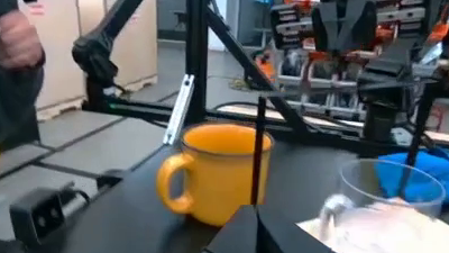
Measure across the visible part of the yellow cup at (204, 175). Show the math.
Physical span ≈ 11.7 cm
Edge pixels: (201, 220), (208, 124)
Span in the image = √((208 - 201)² + (220 - 124)²) = 96 px
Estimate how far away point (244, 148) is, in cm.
44.2
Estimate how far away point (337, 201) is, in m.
0.25
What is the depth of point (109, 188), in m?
0.49
